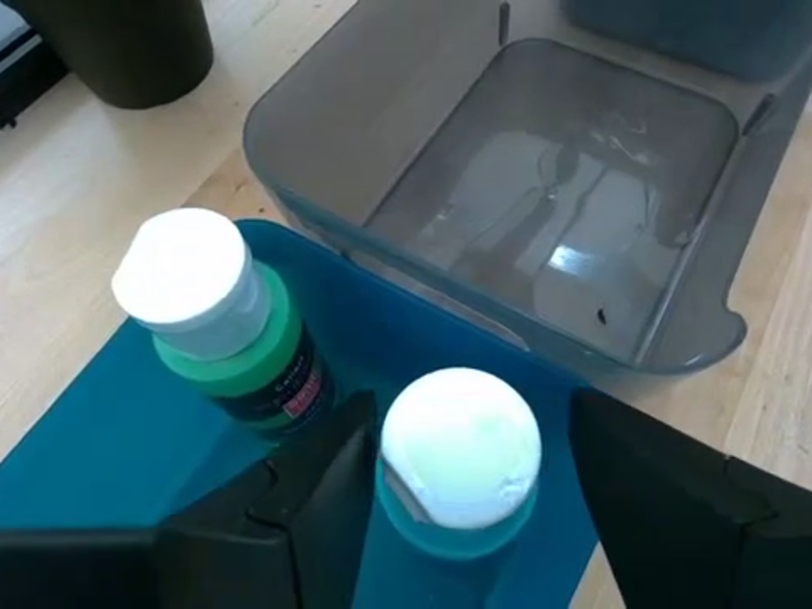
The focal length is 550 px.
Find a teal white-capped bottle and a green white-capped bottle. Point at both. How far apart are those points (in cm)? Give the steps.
Teal white-capped bottle: at (455, 455), depth ≈ 8.8 cm
Green white-capped bottle: at (205, 313), depth ≈ 10.5 cm
Difference across the image ≈ 5.2 cm
Depth difference = 10.5 − 8.8 = 1.7 cm
Straight-line distance = √(difference across the image² + depth difference²) = √(5.2² + 1.7²) = 5.5 cm
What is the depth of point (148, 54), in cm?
24.3
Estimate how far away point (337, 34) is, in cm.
16.6
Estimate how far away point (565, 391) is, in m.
0.13
